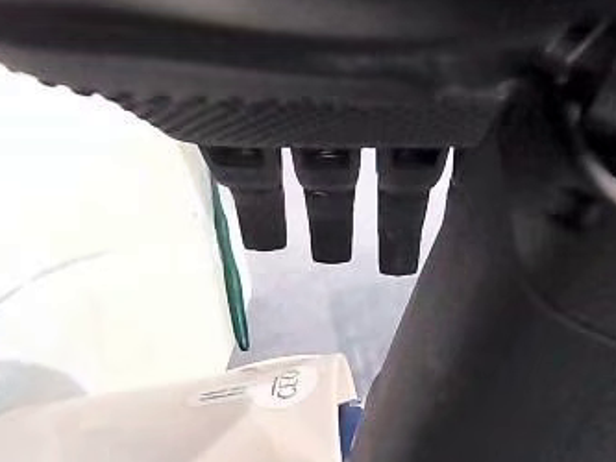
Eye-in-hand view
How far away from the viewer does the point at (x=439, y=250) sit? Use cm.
About 6.6 cm.
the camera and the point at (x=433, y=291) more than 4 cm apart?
Yes.
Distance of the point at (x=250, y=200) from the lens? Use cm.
About 14.7 cm.
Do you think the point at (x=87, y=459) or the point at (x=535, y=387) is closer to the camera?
The point at (x=535, y=387).
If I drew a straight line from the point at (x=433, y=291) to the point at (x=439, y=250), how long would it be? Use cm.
About 0.5 cm.
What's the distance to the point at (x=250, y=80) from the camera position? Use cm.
About 5.5 cm.
